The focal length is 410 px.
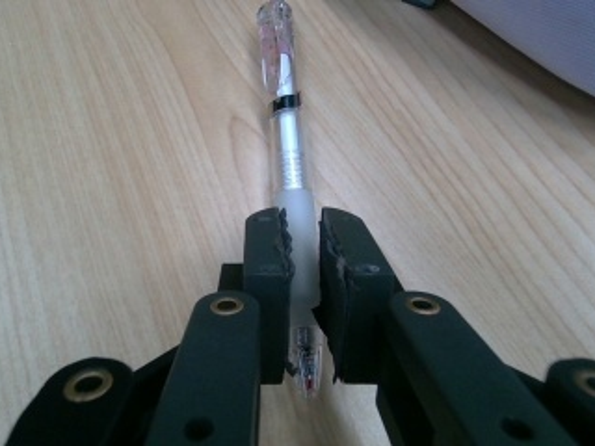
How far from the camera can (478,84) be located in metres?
0.158

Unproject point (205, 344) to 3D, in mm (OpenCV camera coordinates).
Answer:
(-14, 18, 60)

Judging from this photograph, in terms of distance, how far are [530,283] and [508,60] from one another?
0.095 m

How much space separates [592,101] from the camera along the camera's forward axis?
0.520ft

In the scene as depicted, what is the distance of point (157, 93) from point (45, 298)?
3.11 inches

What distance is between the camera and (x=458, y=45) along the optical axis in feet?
0.552

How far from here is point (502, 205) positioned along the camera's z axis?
0.434ft

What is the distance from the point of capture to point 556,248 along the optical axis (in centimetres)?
12.7

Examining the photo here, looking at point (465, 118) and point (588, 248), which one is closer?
point (588, 248)

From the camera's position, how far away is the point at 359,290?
7.4cm

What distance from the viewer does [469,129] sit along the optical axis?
14.7 centimetres

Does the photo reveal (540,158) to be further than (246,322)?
Yes

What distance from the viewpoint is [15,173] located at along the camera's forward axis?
12.2cm

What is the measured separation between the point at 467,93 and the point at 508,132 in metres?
0.021

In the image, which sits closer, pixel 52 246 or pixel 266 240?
pixel 266 240

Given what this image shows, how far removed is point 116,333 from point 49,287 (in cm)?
2.4

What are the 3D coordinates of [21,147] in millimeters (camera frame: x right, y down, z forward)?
(-91, -25, 127)
